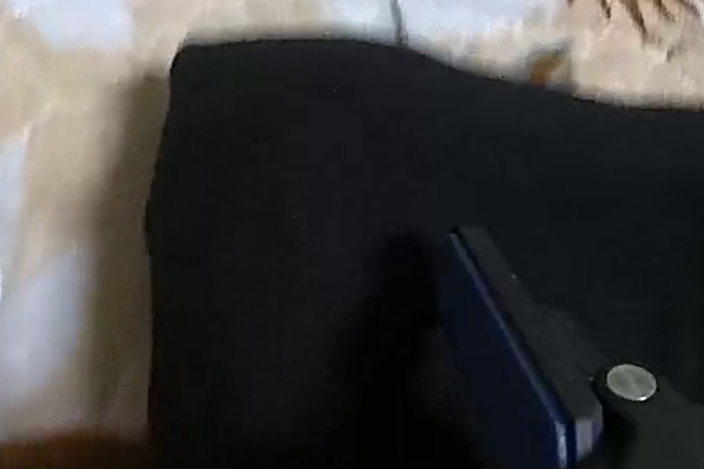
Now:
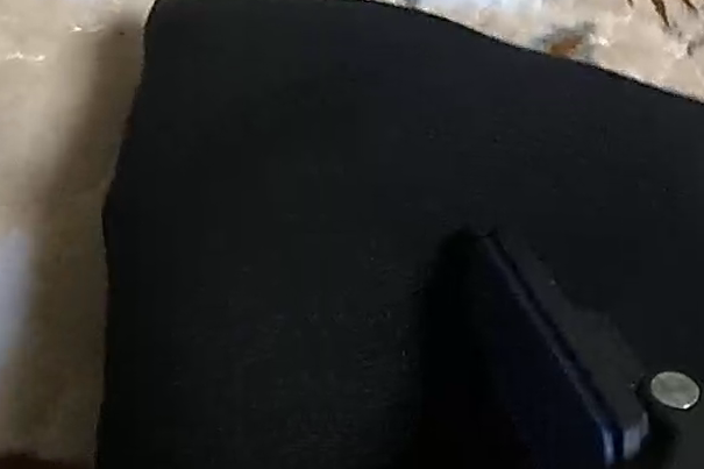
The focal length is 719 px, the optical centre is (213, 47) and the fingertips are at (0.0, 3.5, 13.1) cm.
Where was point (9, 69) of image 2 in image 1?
[60, 115]
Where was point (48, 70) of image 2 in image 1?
[93, 114]
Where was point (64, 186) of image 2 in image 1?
[112, 208]
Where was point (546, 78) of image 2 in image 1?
[520, 98]
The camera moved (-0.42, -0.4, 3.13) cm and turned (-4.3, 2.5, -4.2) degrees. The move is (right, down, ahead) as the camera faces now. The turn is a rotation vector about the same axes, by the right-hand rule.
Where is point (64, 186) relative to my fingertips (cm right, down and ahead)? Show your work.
Same point in image 1: (112, 208)
Lens distortion: small
Corrected for the turn = (112, 208) rotated by (4.3, -2.5, 4.2) degrees = (72, 144)
Disparity in y = 144 - 186 = -42 px
Pixels from centre = 144 - 47 = 97 px
Depth = (focal length · move down - pixels from centre · move ahead) / disparity = (719 · (-0.4) - 97 · 3.13) / (-42) = (-287.6 - 303.61) / (-42) = -591.21 / (-42) = 14.1 cm
Right of the camera = (x - centre x) · depth / focal length = (64 - 213) · 14.1 / 719 = -2.9 cm
Down from the camera = (y - centre y) · depth / focal length = (186 - 47) · 14.1 / 719 = 2.7 cm
From the fingertips = (right, down, depth) - fingertips = (-2.9, 2.7, 14.1) - (0.0, 3.5, 13.1) = (-2.9, -0.8, 1.0) cm
Is that point where the fingertips would close? maybe
